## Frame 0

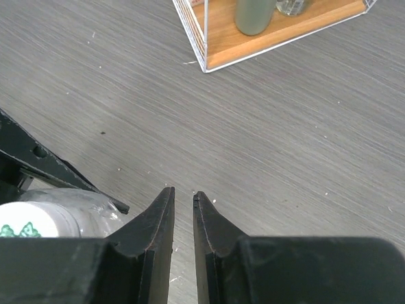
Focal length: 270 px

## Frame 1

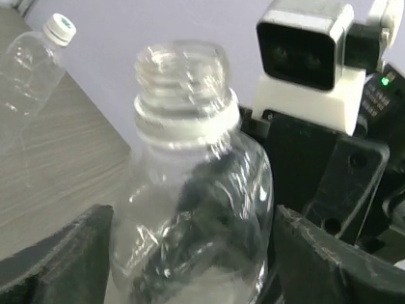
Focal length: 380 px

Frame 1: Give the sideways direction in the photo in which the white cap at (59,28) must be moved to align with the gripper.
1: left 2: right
2
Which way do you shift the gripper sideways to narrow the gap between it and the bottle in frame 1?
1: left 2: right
1
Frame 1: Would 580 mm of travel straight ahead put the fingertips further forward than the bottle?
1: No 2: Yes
2
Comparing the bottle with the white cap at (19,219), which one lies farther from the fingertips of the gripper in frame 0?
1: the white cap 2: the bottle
2
